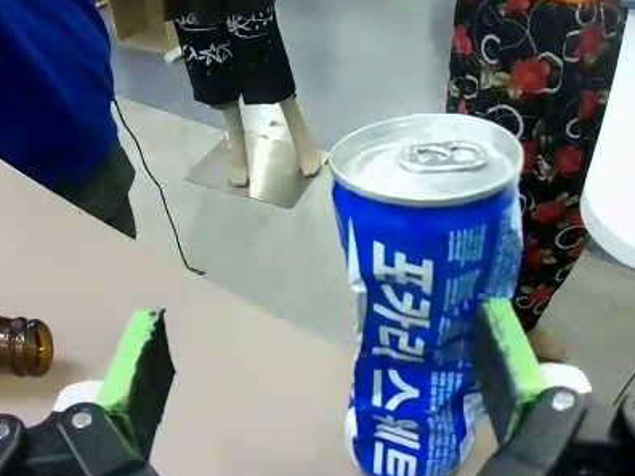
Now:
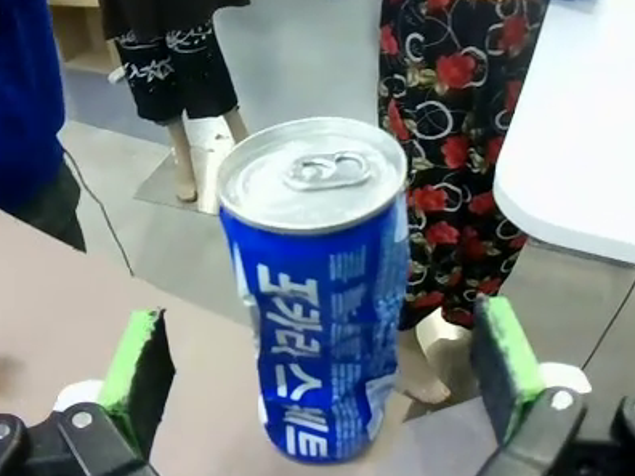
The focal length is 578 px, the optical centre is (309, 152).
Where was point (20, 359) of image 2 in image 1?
[84, 364]
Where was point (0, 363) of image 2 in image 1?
[64, 367]
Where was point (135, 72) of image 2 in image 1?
[193, 55]
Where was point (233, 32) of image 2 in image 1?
[293, 20]
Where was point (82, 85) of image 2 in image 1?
[138, 64]
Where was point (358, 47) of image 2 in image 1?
[418, 42]
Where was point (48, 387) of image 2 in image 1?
hidden
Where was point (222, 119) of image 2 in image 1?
[277, 106]
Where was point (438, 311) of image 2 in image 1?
hidden
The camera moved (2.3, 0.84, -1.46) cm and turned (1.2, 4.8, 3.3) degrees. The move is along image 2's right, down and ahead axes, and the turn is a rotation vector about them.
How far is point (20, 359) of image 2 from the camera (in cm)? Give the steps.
Match in image 1: (84, 364)
Lens distortion: too large to triangulate
Depth: about 25.0 cm
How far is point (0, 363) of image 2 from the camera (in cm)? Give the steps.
Match in image 1: (64, 367)
Lens distortion: too large to triangulate
Depth: about 24.8 cm
